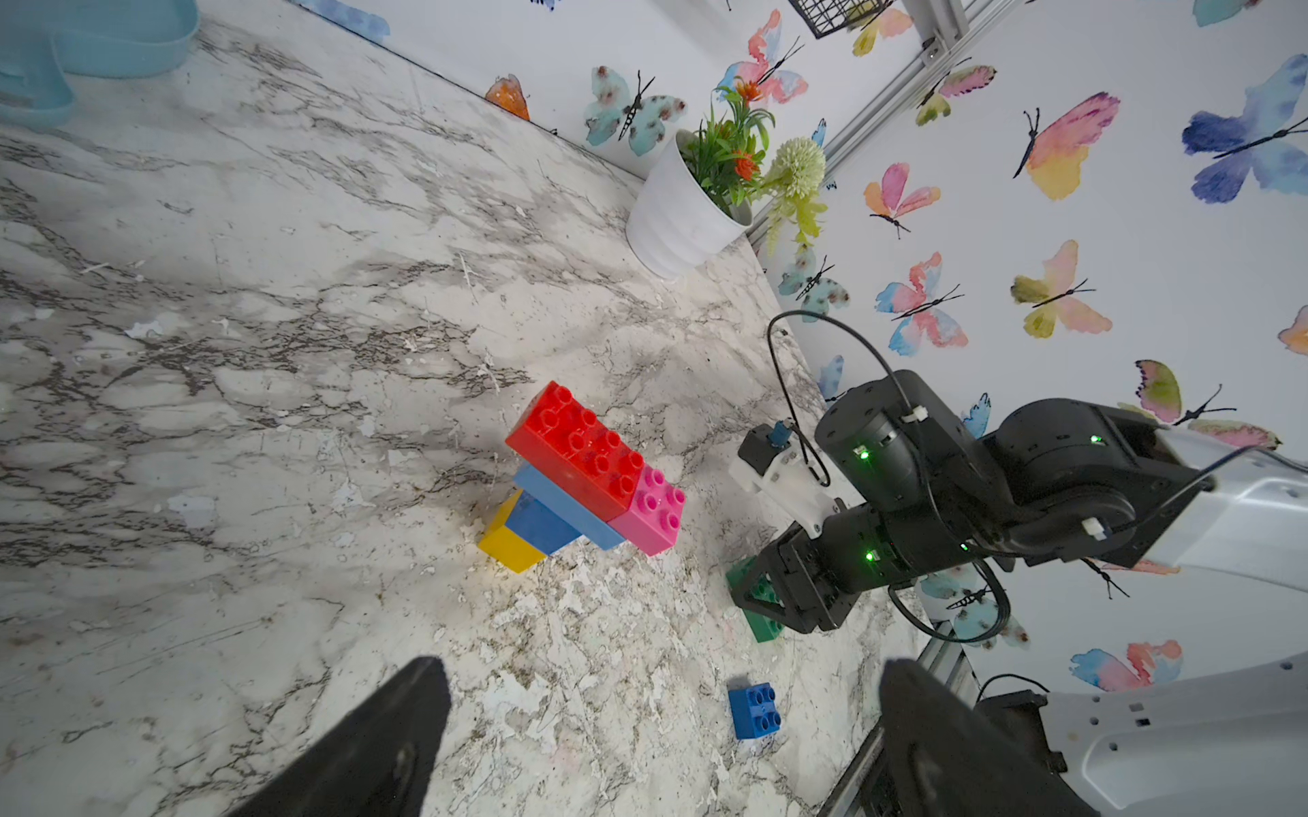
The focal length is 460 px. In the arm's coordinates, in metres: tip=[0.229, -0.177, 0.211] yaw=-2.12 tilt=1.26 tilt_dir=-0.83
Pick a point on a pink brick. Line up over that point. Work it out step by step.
Pink brick: pixel (651, 520)
Going straight down, the gripper lands at: (379, 756)
Offset right in the image ≈ 0.066 m
Offset up in the image ≈ 0.089 m
Image right, in the arm's axes = (cos(yaw), sin(yaw)) = (cos(-2.12), sin(-2.12)) = (-0.522, -0.853)
Image up, in the arm's axes = (-sin(yaw), cos(yaw)) = (0.853, -0.522)
Move = offset right × image right + offset up × image up = 0.066 × (-0.522, -0.853) + 0.089 × (0.853, -0.522) = (0.041, -0.103) m
New position = tip + move = (0.229, -0.177) + (0.041, -0.103) = (0.270, -0.280) m
Length of the move = √(0.041² + (-0.103)²) = 0.111 m
Already lined up (within 0.02 m)? 0.111 ≥ 0.02, so no
